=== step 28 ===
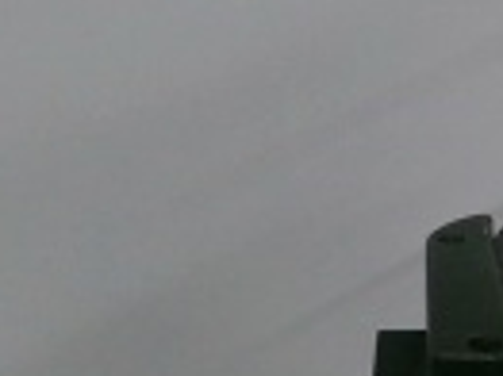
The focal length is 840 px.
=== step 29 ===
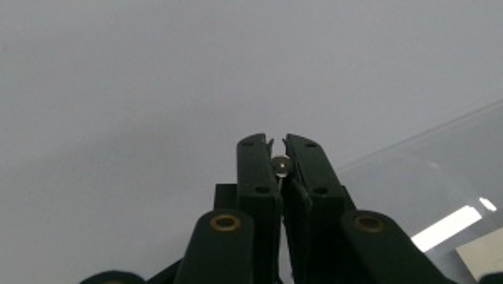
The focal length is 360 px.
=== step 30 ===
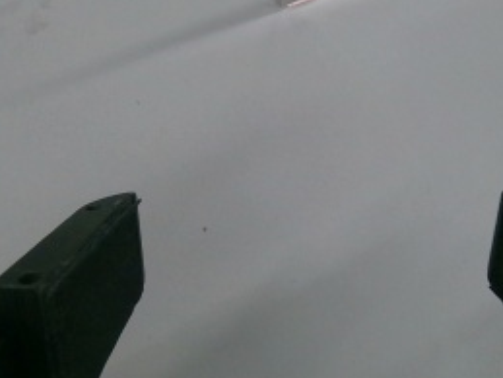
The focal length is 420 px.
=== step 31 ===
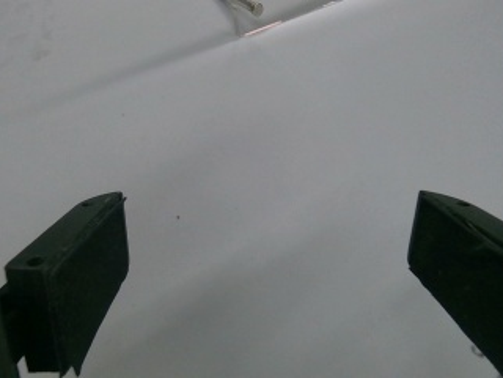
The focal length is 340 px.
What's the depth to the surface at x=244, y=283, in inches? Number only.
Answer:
5.4
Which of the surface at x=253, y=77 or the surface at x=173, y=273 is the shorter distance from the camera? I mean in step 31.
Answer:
surface at x=173, y=273
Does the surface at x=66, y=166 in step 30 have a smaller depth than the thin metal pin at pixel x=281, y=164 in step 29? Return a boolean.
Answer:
false
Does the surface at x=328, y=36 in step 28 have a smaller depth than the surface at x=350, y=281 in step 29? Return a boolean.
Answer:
false
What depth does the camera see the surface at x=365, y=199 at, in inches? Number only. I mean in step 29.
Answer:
6.2
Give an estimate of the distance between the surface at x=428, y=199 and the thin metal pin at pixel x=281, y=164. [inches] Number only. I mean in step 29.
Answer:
3.7
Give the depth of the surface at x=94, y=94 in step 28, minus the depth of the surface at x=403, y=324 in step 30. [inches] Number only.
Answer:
3.8
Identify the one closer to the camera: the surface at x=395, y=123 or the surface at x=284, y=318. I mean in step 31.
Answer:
surface at x=284, y=318
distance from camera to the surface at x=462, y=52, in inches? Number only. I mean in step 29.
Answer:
7.6
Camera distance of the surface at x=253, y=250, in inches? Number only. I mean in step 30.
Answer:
5.9
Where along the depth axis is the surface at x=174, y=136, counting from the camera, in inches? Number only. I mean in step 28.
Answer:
8.5
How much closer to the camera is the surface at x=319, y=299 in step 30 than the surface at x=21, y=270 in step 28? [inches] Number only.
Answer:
2.5
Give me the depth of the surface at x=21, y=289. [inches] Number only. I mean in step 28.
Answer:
7.8
